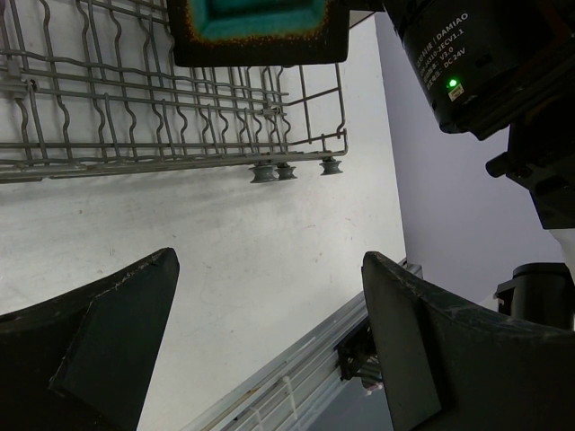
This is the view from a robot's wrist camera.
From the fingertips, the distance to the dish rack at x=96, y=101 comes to 10.1 inches.
